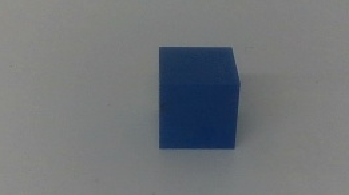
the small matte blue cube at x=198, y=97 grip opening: 4.9cm.
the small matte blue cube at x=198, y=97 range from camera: 37.1cm.
